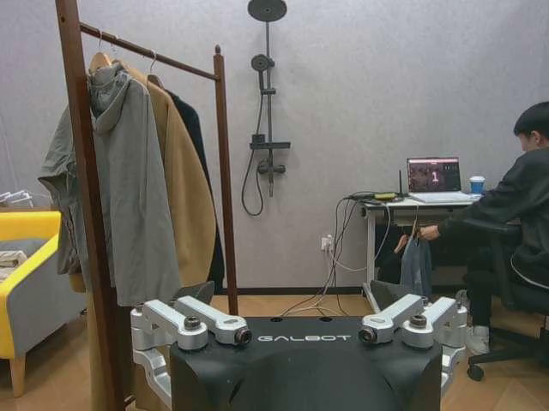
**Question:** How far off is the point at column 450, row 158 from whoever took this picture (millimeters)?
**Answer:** 2157

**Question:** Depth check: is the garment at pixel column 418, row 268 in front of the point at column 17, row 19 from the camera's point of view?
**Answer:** Yes.

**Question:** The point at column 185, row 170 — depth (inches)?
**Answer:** 37.7

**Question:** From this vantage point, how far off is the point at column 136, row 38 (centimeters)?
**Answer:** 227.7

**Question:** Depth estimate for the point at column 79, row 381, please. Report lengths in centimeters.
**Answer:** 160.8

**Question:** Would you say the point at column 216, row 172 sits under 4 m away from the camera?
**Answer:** Yes.

